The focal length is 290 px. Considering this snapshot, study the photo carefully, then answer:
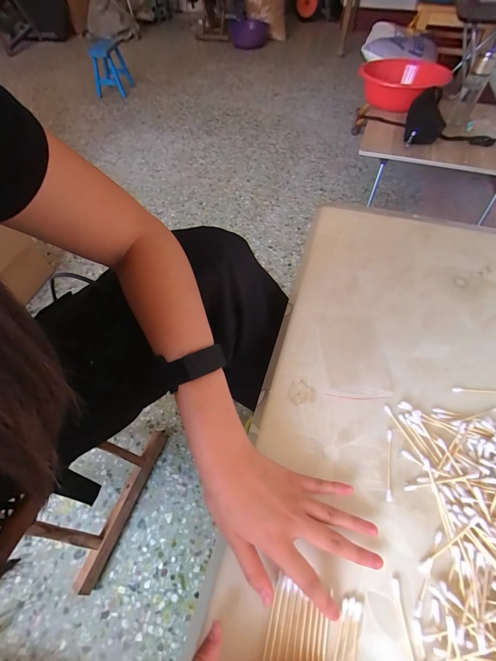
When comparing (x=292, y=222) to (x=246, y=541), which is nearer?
(x=246, y=541)

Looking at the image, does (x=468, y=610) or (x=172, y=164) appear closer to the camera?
(x=468, y=610)

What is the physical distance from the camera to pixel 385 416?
12.89 inches

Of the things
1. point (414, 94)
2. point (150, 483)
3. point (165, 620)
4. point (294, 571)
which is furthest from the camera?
point (414, 94)

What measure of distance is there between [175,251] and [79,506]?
0.651 meters

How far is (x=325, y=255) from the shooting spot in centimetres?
47.8

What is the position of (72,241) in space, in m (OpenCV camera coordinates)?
(-0.141, -0.071, 0.233)

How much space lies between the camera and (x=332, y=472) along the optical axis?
298 millimetres

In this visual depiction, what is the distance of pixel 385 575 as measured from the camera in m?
0.253

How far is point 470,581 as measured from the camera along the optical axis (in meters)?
0.244

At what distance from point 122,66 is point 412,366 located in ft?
9.193

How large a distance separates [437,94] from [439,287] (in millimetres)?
1030

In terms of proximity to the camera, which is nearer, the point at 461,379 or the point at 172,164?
the point at 461,379

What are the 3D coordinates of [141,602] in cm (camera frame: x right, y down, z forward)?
(-19.8, 50.9, 54.7)

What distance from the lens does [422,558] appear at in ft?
0.848

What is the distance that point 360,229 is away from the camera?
0.512 metres

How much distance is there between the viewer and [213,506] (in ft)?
0.795

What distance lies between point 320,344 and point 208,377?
185mm

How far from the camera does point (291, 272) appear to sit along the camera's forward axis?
40.44 inches

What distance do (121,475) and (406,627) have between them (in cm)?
60.3

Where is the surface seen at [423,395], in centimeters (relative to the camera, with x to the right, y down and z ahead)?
(20.6, 7.6, 34.0)

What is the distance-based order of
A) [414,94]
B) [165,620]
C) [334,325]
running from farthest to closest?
1. [414,94]
2. [165,620]
3. [334,325]

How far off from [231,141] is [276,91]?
39.03 inches
